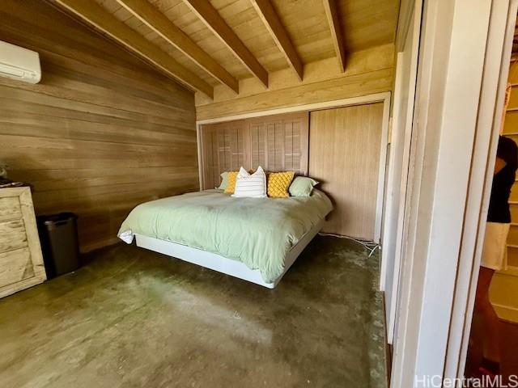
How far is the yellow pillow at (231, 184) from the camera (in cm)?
308.5
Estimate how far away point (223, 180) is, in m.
3.41
